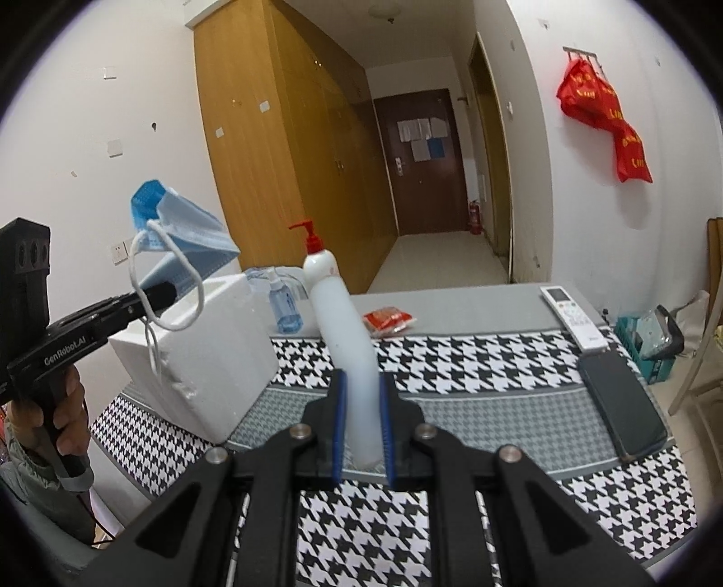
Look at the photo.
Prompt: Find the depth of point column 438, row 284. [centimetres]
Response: 230.1 centimetres or so.

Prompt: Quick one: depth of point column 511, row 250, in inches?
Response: I'd estimate 73.9 inches.

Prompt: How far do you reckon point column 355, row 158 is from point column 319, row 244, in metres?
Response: The distance is about 2.267 metres.

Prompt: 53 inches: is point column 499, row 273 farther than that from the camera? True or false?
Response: True

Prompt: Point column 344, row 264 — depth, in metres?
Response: 1.963 metres from the camera.

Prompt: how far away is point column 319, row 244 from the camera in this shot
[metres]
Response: Looks like 0.407 metres.

